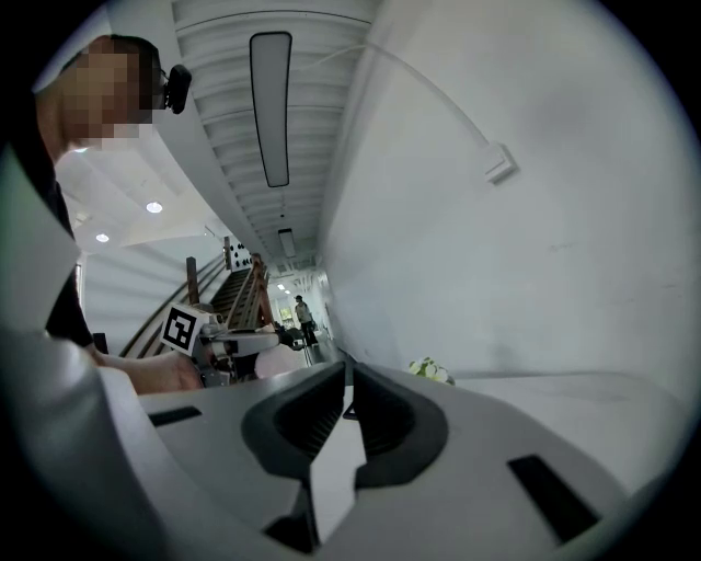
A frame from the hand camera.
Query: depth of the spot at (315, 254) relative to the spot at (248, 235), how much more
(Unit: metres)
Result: Approx. 1.80 metres.
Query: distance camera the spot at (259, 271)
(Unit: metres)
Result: Approx. 2.79 metres.
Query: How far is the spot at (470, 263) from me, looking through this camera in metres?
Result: Approx. 0.50 metres.
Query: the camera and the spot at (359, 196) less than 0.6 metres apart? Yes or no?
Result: No.
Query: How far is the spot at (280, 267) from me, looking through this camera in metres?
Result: Approx. 4.23 metres.
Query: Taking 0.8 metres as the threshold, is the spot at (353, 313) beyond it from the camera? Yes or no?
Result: Yes.
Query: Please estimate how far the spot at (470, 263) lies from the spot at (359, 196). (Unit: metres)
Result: Approx. 0.97 metres.
